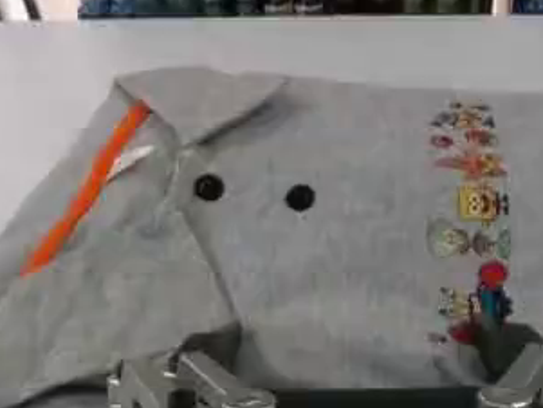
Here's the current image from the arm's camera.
(1) Tell me the distance from the viewpoint to the orange strip at pixel x=83, y=192.
Solution: 28.9 centimeters.
(2) Depth reading at the fabric at pixel x=356, y=210?
Solution: 26.8 centimeters.
(3) Which is at less depth: the spot at pixel x=186, y=313 or the spot at pixel x=473, y=134?
Solution: The spot at pixel x=186, y=313.
(4) Could you work out the distance between the spot at pixel x=186, y=313 and the spot at pixel x=376, y=179?
Solution: 10.9 centimeters.
(5) Say the depth of the spot at pixel x=202, y=102.
Solution: 31.7 centimeters.
